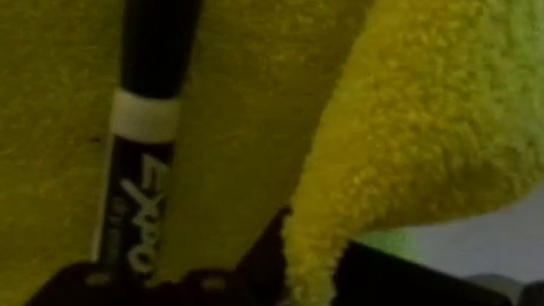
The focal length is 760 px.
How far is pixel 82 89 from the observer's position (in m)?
0.186

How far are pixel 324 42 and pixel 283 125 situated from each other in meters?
0.022

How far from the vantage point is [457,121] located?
13.7 cm

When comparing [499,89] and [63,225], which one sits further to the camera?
[63,225]

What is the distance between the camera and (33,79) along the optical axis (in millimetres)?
186

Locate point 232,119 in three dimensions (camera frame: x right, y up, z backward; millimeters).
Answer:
(-10, 8, -186)

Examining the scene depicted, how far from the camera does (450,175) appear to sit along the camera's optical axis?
13.9 centimetres

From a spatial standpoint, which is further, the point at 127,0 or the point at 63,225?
the point at 63,225

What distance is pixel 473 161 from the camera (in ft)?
0.454

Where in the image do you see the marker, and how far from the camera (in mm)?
(149, 109), 169 mm

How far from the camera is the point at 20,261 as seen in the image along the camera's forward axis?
0.203 m

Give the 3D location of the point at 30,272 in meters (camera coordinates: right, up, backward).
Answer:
(-0.067, -0.034, -0.204)

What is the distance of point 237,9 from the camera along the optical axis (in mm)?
178

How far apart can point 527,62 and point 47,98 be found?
0.112m

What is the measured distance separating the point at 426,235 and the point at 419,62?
2.91 inches

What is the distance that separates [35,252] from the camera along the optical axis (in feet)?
0.663

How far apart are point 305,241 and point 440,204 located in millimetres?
25

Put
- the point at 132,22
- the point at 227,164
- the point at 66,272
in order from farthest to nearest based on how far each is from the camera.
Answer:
the point at 227,164, the point at 132,22, the point at 66,272
